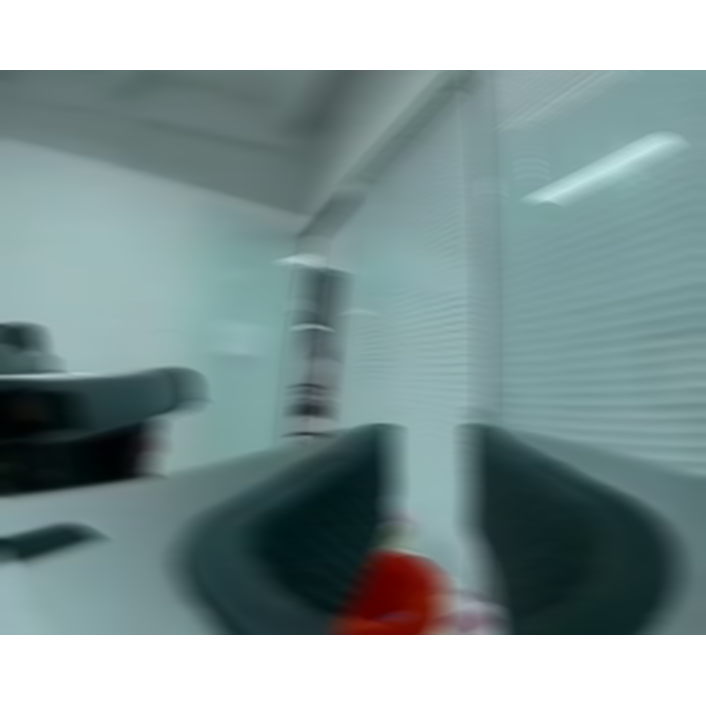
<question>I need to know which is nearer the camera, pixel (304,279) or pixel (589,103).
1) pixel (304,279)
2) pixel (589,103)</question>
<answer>2</answer>
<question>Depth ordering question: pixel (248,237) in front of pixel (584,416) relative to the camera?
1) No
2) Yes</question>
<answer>1</answer>
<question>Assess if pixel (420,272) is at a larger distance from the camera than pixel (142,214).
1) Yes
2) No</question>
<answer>2</answer>
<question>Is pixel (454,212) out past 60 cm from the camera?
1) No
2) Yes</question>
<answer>2</answer>
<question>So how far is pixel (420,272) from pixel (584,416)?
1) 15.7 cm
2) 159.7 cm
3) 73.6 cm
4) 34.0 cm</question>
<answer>3</answer>
